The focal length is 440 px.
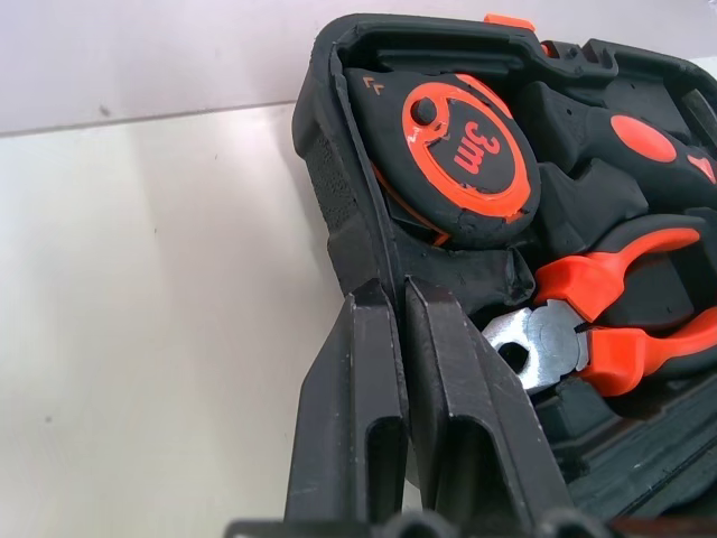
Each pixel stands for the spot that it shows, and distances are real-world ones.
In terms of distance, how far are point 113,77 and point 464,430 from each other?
0.446 ft

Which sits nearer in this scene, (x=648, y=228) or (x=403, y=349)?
(x=403, y=349)

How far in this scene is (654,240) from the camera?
14.2 cm

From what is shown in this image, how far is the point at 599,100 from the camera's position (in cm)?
16.4

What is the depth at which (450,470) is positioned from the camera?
0.064 m

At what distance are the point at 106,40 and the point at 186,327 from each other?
3.67 inches

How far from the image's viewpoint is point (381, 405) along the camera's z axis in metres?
0.061

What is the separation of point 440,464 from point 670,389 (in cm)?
10.0

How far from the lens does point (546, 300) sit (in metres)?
0.121

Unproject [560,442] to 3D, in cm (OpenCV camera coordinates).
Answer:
(5.0, 4.2, 10.8)

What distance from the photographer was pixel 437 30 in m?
0.130

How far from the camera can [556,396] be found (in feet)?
0.365

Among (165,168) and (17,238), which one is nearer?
(17,238)

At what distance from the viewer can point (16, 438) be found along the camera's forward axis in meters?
0.089

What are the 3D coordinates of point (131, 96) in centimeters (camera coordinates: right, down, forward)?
(-6.6, -5.1, 12.9)

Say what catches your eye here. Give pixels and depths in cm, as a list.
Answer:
- tape measure (464, 157): 11.7 cm

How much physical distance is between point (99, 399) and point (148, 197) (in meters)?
0.052

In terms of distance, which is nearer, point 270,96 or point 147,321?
point 147,321
